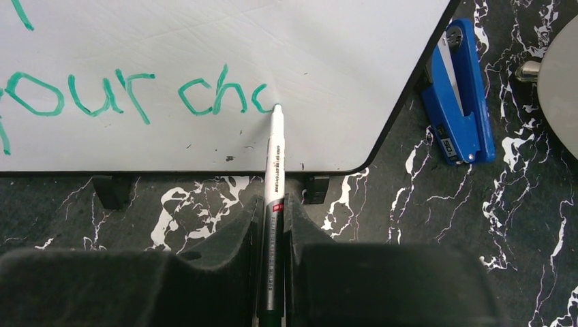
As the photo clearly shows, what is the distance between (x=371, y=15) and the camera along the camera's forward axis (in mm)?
154

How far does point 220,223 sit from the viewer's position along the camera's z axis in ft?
0.81

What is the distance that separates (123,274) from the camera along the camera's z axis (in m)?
0.03

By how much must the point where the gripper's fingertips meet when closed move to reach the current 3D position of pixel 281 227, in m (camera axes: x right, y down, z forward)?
(0.004, 0.009, -0.019)

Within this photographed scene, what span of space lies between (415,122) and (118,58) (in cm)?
26.7

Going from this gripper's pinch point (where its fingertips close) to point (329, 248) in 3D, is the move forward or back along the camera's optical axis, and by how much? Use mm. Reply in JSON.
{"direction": "back", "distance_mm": 115}

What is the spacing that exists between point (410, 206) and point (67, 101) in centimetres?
28.5

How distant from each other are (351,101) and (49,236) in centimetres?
24.3

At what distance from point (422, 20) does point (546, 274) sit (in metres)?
0.32

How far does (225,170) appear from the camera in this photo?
23.1 cm

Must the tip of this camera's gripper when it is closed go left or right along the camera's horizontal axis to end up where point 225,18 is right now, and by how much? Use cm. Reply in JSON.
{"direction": "left", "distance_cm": 2.4}

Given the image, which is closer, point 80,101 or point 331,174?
point 80,101

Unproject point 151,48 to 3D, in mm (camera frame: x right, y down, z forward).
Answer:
(-72, -61, 152)

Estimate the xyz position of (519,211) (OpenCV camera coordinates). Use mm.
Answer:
(249, 49, 317)

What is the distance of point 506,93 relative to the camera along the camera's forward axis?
33.8 cm

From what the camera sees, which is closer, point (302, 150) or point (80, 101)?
point (80, 101)

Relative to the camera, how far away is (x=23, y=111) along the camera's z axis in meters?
0.17

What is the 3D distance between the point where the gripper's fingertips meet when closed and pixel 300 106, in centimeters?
7.4

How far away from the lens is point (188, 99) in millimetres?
178

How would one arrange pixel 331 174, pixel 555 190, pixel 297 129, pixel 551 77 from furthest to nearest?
1. pixel 555 190
2. pixel 551 77
3. pixel 331 174
4. pixel 297 129

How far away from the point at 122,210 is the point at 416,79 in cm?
23.8

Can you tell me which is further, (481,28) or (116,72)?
(481,28)

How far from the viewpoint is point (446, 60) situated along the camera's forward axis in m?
0.29

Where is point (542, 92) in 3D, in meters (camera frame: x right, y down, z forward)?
(0.272, -0.079, 0.315)

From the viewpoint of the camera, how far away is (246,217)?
0.12 meters

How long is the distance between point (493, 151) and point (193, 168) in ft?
0.90

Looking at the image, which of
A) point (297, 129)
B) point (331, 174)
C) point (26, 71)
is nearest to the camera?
point (26, 71)
